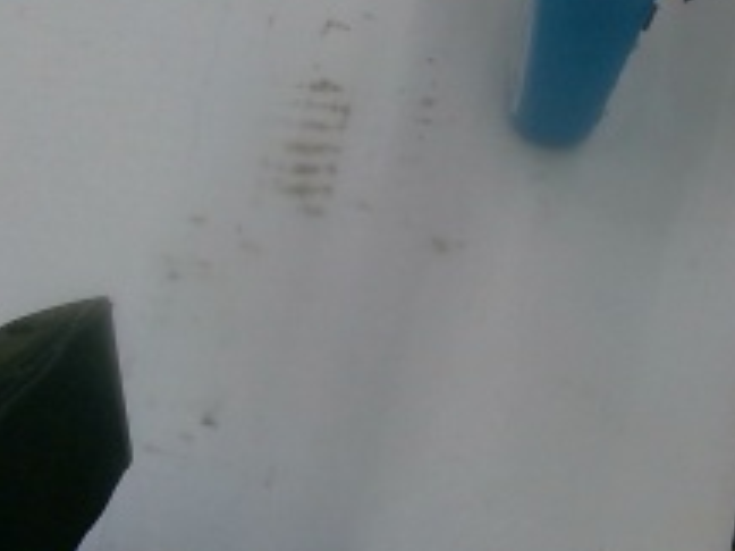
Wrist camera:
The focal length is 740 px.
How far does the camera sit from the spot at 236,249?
approximately 38.1 cm
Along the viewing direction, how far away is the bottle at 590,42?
approximately 26.1 cm
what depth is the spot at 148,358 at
approximately 37.7 cm
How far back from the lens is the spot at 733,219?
approximately 35.5 cm
